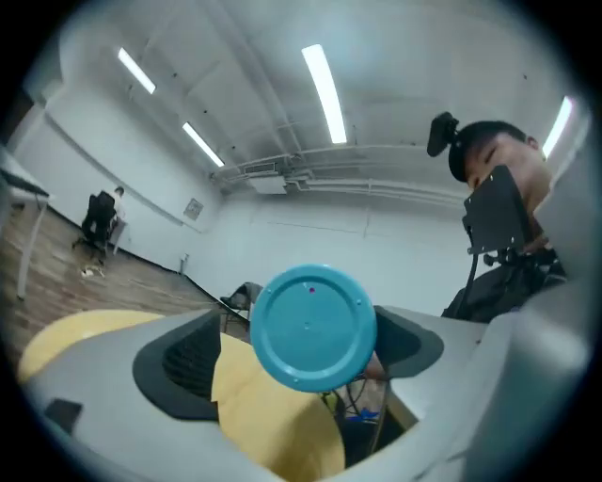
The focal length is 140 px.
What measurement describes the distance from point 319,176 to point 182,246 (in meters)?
4.570

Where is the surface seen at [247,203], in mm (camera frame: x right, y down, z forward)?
(-1653, -1102, 4258)

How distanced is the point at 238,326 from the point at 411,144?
4813 millimetres

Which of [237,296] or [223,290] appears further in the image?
[223,290]

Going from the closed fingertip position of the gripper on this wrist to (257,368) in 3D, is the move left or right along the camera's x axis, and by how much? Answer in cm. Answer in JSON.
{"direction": "left", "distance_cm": 14.8}

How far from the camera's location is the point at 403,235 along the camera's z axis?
7.494ft

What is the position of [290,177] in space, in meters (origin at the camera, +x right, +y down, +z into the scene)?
(-0.237, -1.427, 3.146)

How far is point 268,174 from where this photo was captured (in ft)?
10.533

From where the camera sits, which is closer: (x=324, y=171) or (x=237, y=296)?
(x=237, y=296)

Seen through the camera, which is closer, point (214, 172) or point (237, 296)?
point (237, 296)

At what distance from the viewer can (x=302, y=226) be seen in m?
3.143

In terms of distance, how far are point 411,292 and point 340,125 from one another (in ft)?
8.851

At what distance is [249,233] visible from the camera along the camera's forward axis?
3616 millimetres

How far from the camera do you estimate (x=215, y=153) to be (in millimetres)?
2787

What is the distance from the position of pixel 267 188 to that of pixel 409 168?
11.428 feet

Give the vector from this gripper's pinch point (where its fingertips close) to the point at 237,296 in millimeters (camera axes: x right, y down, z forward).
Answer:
(-1035, 886, 2012)

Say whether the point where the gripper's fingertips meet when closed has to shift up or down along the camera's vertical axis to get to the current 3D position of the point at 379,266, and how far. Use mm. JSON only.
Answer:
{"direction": "down", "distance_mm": 429}

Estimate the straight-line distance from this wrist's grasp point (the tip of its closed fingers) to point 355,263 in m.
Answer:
2.513

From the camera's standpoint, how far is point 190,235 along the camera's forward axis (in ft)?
13.000

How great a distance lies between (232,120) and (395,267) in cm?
449.2

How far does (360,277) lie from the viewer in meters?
2.258

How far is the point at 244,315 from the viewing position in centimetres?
254.1

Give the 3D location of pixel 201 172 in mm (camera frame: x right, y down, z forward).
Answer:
(-3237, -2171, 3877)

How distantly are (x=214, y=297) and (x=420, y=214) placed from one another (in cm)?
497.7

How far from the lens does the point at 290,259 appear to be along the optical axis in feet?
9.441
